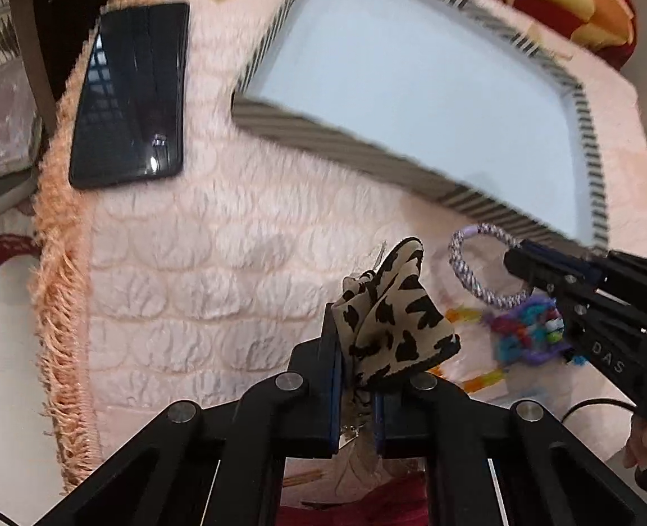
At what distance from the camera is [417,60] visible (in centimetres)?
25.3

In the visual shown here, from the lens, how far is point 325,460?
0.181m

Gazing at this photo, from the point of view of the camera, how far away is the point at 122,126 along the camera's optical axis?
17.6cm

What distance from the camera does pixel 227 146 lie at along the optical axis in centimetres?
20.0

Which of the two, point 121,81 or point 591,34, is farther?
point 591,34

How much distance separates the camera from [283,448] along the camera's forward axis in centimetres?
7.0

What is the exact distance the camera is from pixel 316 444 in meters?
0.070

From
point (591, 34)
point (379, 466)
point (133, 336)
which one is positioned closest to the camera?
point (133, 336)

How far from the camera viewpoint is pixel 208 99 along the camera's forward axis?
0.202 m

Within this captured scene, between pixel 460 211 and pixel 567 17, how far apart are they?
39.5 centimetres

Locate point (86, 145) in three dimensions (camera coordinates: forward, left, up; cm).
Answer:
(16.8, 14.8, 6.8)

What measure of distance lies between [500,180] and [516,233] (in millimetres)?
47

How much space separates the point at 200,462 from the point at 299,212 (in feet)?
0.522

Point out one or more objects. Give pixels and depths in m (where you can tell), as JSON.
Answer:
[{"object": "leopard-print bow", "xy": [393, 321], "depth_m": 0.085}, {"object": "pink quilted bed", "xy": [199, 259], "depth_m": 0.183}, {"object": "black phone", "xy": [132, 96], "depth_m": 0.180}, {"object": "red bow", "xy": [356, 521]}]

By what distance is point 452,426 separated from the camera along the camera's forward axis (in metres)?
0.064

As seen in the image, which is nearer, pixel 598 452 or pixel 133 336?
pixel 133 336

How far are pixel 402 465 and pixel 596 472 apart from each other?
16.4cm

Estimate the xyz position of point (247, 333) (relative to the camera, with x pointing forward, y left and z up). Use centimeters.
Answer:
(18.4, 4.2, -3.9)
